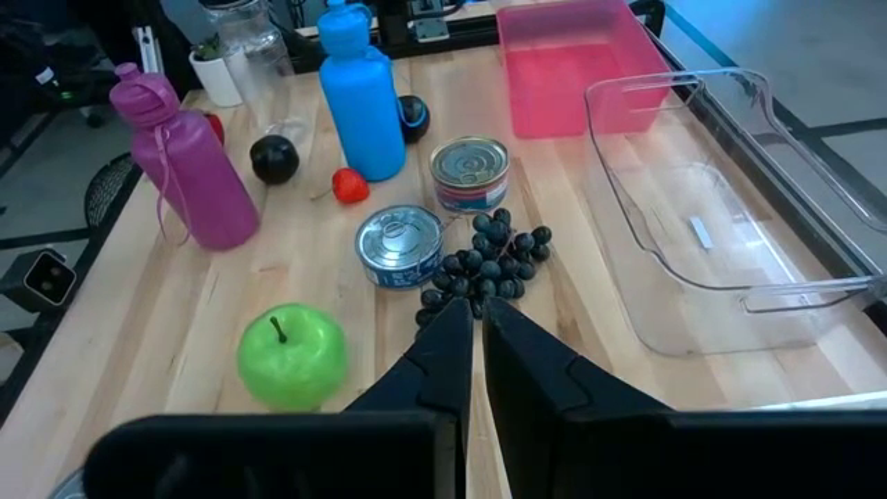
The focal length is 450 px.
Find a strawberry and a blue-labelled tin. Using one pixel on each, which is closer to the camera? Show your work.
Strawberry: at (349, 185), depth ≈ 50.1 cm
Blue-labelled tin: at (398, 240), depth ≈ 42.9 cm
Compare the depths: 42.9 < 50.1
Closer: blue-labelled tin
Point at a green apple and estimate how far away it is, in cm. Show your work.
Position in the image: (291, 352)
Edge pixels: (237, 357), (345, 357)
Size in the image = 345 - 237 = 108 px
Physical size ≈ 7.7 cm
Depth = focal length * physical size / size in the image = 450 * 7.7 / 108 = 32.1 cm
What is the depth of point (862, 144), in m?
1.756
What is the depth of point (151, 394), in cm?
38.4
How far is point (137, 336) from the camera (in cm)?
42.5
